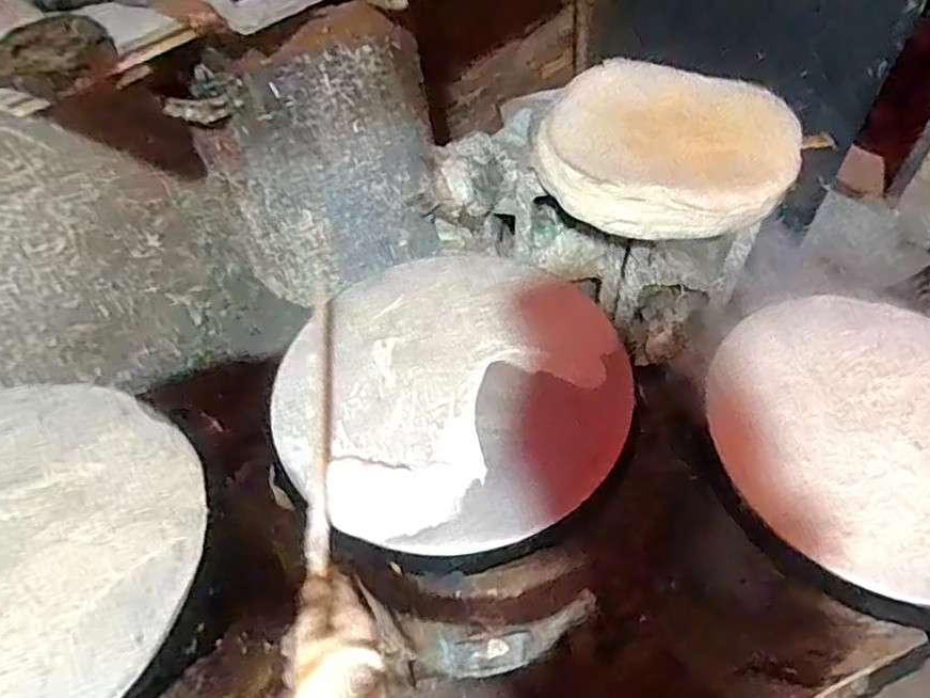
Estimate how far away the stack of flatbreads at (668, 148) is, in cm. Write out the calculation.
Endpoints: (537, 129), (795, 181)
True span ~ 40.5 cm
Span in the image = sqrt((795 - 537)**2 + (181 - 129)**2) = 263 px
Focal length ~ 640 px
Distance from the camera = focal length * true span / span in the image = 640 * 40.5 / 263 = 98.6 cm
